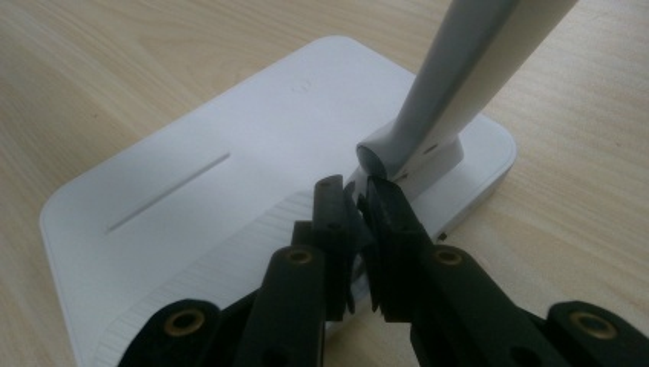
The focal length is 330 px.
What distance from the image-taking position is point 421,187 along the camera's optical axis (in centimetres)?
11.1

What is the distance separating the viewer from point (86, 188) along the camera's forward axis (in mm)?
148

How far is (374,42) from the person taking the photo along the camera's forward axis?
20.4 centimetres

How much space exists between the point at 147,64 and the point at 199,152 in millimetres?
104

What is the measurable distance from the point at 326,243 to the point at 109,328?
8.8cm

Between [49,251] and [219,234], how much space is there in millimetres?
71

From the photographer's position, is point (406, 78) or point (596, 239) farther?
point (406, 78)

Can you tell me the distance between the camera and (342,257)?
76mm

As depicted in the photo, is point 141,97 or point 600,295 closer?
point 600,295

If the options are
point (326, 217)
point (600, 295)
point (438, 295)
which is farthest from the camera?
point (600, 295)

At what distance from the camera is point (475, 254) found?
12.8 cm

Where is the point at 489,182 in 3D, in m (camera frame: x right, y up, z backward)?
(0.063, 0.000, -0.128)

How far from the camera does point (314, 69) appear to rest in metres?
0.175

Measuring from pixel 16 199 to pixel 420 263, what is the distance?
196 millimetres

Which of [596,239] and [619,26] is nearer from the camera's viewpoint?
[596,239]

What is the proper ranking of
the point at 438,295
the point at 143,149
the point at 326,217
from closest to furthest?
the point at 438,295 → the point at 326,217 → the point at 143,149

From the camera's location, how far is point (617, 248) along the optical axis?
4.88 inches

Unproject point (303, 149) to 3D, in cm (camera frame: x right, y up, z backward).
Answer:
(-0.9, 1.5, -14.5)

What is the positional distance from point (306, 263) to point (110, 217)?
109 millimetres

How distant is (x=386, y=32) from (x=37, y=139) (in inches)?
8.36

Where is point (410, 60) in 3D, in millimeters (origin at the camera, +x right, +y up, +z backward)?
(50, 71, -192)

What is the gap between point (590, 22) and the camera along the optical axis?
0.196m

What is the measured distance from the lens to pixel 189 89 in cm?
19.5
